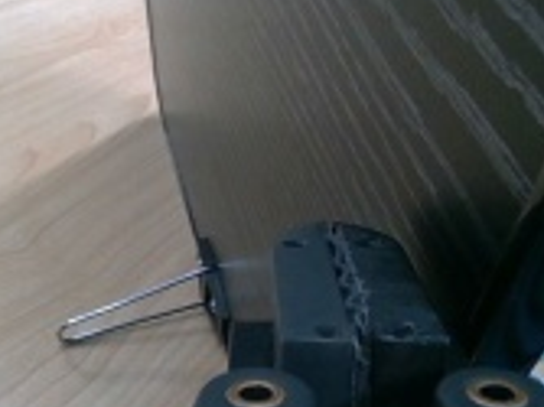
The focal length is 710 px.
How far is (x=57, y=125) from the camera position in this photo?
38.8cm

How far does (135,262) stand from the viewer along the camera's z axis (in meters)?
0.337

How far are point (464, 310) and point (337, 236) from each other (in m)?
0.030

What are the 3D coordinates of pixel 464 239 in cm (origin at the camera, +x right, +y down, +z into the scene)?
(2.5, 0.5, 9.2)

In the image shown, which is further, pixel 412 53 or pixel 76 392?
pixel 76 392

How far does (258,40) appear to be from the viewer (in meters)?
0.204

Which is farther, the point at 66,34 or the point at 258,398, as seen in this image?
the point at 66,34

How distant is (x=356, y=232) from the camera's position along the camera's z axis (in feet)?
0.387

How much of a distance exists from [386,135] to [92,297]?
0.227 m

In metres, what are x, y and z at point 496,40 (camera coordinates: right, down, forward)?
(0.025, -0.018, 0.081)

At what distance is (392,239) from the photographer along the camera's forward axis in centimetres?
11.7

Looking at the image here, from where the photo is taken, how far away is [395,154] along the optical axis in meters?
0.113

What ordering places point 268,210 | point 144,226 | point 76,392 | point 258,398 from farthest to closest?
point 144,226
point 76,392
point 268,210
point 258,398

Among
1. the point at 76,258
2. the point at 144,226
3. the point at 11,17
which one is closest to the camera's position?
the point at 76,258

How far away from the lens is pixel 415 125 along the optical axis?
4.02 inches

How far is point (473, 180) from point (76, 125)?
33.5 centimetres

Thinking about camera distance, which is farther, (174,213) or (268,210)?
(174,213)

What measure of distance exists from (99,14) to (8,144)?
149mm

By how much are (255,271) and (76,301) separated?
0.359ft

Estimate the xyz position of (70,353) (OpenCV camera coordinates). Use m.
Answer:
(-0.085, 0.063, 0.291)

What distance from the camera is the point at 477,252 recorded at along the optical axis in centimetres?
8.9

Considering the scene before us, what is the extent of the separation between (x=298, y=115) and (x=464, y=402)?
118 mm

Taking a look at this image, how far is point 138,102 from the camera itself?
1.400 feet
